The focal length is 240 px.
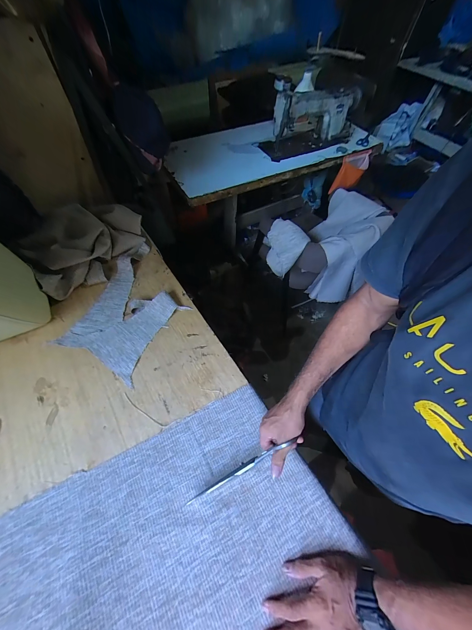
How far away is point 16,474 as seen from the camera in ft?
1.556

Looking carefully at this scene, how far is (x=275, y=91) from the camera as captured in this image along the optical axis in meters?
1.414

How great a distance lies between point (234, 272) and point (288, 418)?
4.630 ft

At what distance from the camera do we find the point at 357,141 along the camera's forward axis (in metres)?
1.352

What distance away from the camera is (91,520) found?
0.437 metres

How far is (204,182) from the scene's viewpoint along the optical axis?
1328mm

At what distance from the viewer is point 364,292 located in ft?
1.354

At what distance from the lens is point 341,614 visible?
1.179ft

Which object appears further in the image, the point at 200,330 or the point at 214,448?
the point at 200,330

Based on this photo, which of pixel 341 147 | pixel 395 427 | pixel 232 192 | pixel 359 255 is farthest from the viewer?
pixel 341 147

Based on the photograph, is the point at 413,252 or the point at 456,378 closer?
the point at 456,378

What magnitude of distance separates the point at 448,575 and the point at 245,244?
6.450 feet

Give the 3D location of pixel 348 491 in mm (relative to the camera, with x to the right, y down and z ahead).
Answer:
(518, 808, 1097)

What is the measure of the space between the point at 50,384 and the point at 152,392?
24.2 cm

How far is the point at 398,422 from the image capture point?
0.309 meters

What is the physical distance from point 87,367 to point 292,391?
0.493m

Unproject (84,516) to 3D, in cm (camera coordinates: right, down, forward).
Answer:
(-28.0, 37.2, 44.1)

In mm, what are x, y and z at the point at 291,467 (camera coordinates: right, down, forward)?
(113, 313, 492)

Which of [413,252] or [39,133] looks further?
[39,133]

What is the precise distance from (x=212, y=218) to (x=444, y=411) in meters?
1.611

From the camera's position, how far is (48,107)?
0.658m

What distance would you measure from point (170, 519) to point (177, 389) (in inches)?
9.38

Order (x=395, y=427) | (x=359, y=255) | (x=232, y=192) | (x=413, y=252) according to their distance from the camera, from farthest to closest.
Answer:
(x=232, y=192) > (x=359, y=255) > (x=395, y=427) > (x=413, y=252)
